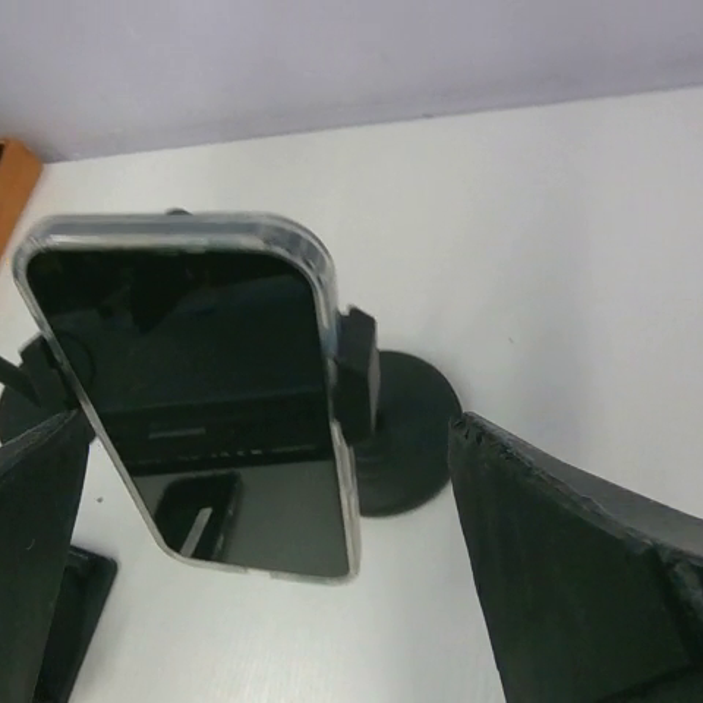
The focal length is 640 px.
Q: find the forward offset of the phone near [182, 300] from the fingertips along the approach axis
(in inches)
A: About 0.8 inches, forward only.
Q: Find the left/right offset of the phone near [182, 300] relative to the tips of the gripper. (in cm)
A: Something like 1.9 centimetres to the left.
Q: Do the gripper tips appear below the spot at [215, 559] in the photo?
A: No.
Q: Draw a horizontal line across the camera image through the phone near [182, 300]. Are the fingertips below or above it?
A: In the camera image, the fingertips are below the phone near [182, 300].
